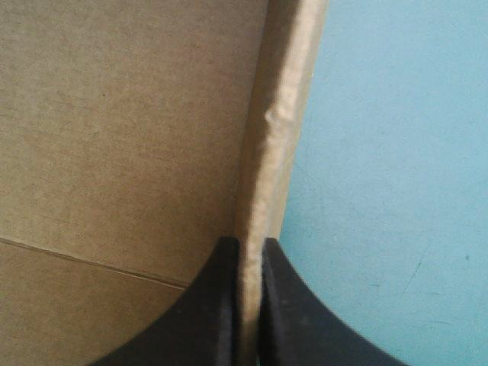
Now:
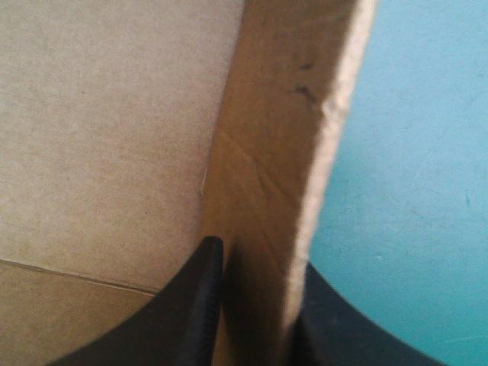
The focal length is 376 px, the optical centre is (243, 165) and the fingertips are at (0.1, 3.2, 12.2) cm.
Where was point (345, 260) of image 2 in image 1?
[314, 239]
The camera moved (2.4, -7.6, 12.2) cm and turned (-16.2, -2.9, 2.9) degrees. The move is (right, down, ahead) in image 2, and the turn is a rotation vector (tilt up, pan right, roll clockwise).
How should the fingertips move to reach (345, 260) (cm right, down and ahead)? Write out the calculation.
Match in image 1: (314, 239)
Lens distortion: small
Corrected for the turn = (314, 239) rotated by (16.2, 2.9, -2.9) degrees = (334, 128)
Parallax in y = 128 - 260 = -132 px
Pixels from centre = 128 - 165 = -37 px
Depth = (focal length * move down - pixels from centre * move ahead) / parallax = (376 * (-7.6) - (-37) * 12.2) / (-132) = (-2857.6 - (-451.4)) / (-132) = -2406.2 / (-132) = 18.2 cm
Right of the camera = (x - centre x) * depth / focal length = (345 - 243) * 18.2 / 376 = 4.9 cm
Down from the camera = (y - centre y) * depth / focal length = (260 - 165) * 18.2 / 376 = 4.6 cm
Offset = (right, down, depth) - fingertips = (4.9, 4.6, 18.2) - (0.1, 3.2, 12.2) = (4.8, 1.4, 6.0) cm
Would the fingertips close on that exact spot? no
